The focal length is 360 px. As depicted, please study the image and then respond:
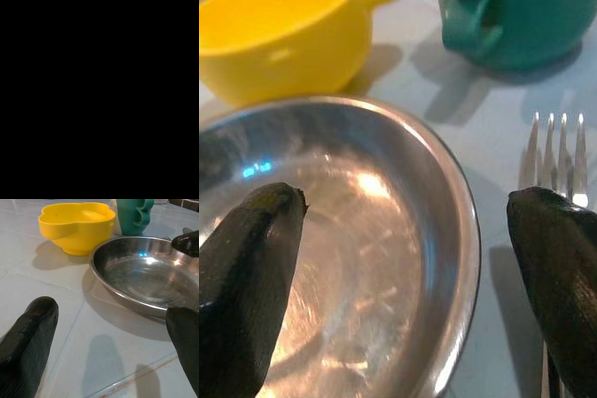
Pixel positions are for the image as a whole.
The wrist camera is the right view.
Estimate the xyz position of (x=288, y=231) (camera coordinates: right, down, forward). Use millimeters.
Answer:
(-26, 8, 87)

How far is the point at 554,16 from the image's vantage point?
0.477 ft

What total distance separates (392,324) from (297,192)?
51mm

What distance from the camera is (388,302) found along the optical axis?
4.67 inches

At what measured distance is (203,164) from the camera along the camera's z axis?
0.531ft

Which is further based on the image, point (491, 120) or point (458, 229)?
point (491, 120)

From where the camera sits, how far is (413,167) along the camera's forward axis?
0.13 metres

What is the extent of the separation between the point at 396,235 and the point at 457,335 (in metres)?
0.06

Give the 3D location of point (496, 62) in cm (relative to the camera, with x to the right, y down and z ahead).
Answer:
(4.6, -6.3, 16.7)

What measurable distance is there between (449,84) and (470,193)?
0.11 m

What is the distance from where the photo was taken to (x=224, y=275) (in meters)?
0.06

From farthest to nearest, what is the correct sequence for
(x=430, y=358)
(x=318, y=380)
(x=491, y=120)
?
(x=491, y=120) → (x=318, y=380) → (x=430, y=358)

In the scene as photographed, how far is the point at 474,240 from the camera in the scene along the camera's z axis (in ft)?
0.28

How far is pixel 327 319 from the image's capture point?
0.12m

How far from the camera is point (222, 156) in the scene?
16.2cm

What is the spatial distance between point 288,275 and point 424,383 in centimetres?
4.4

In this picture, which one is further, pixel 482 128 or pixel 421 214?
pixel 482 128
